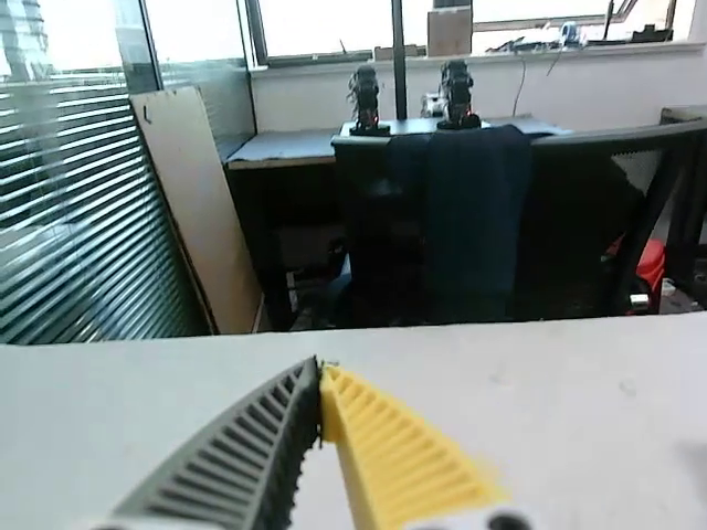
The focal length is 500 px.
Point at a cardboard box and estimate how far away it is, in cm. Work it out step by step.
Location: (447, 22)
Endpoints: (428, 31), (471, 31)
Span in the image = 471 - 428 = 43 px
Physical span: about 23.9 cm
Depth = focal length * physical span / span in the image = 500 * 23.9 / 43 = 277.9 cm
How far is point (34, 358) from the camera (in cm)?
59.8
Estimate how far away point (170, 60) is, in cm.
167.5
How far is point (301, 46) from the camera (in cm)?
301.8
